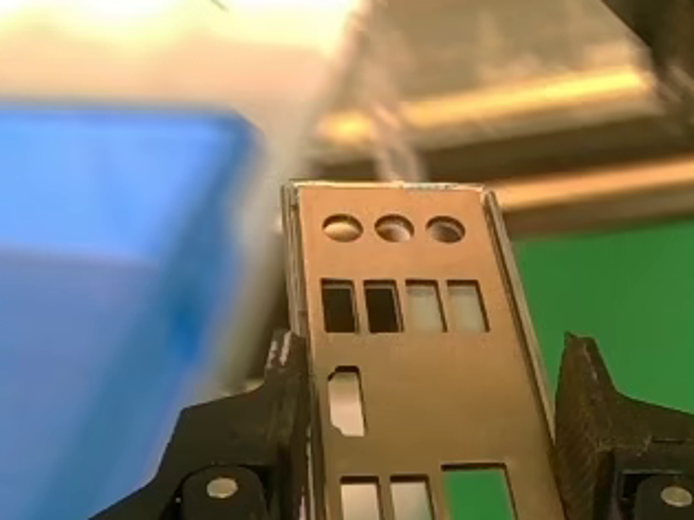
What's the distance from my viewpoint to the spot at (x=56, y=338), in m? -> about 0.364 meters
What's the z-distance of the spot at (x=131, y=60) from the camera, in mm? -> about 606 millimeters
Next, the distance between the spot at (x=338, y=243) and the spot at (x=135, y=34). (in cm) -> about 48.6 centimeters
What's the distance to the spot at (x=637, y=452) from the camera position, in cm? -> about 12.4 centimeters
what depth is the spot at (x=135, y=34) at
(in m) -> about 0.633 meters
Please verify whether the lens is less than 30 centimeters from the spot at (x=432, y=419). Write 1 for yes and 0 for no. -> 1
